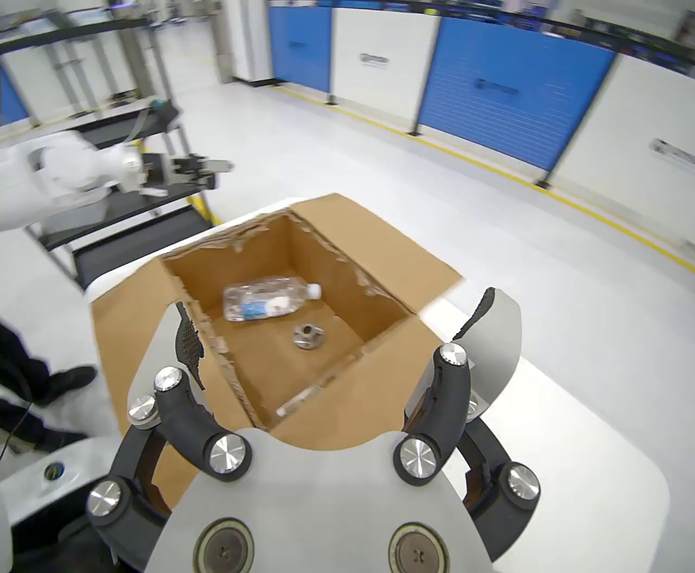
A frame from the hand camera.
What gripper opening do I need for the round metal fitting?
5.5 centimeters.
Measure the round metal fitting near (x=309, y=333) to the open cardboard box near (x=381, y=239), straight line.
20.9 centimeters.
